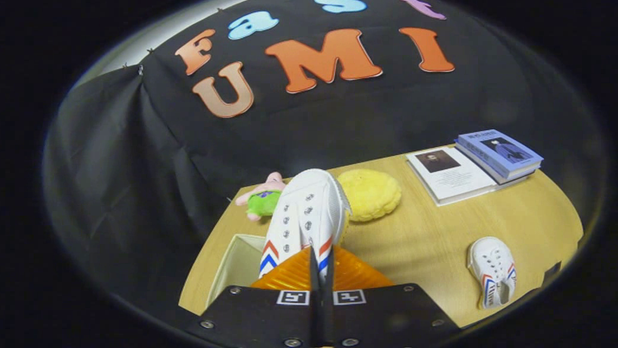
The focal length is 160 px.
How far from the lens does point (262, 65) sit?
43.1 centimetres

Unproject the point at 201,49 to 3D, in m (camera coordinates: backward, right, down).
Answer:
(-0.391, -0.410, -0.454)

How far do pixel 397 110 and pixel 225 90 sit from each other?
2.021ft

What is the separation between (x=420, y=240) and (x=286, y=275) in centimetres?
28.3

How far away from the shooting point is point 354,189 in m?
0.316

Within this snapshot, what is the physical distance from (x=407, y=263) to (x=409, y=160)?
12.07 inches

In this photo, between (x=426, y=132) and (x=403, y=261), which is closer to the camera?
(x=403, y=261)

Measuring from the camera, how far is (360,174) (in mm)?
346

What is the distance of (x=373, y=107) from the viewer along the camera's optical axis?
469mm

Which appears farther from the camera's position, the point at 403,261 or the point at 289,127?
the point at 289,127

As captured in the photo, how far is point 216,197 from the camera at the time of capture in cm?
67.9

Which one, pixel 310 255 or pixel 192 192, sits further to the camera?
pixel 192 192

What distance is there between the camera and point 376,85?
42.7 cm

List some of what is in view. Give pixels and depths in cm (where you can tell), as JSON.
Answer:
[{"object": "white shoe", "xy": [303, 221]}, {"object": "wooden table", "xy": [442, 233], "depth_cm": 22.9}, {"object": "white book", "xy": [449, 174], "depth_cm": 30.1}, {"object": "storage box", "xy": [235, 259], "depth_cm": 21.7}, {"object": "yellow round cushion", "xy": [370, 194], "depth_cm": 29.6}]

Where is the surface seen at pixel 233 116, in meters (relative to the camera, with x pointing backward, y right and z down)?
(-0.536, -0.288, -0.214)

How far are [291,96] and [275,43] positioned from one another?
188 mm

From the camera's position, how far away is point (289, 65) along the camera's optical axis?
1.392 ft

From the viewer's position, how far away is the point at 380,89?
0.432 m
